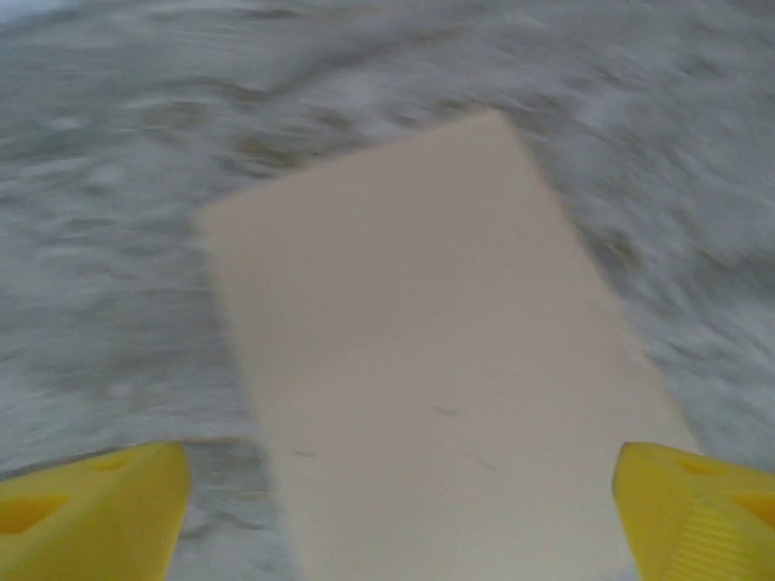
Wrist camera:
**Question:** Forward gap along the gripper's pointing direction between gripper tips and the pale folder cover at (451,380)? Give it in inches. Roughly is fine. Spell it out.
**Answer:** seven inches

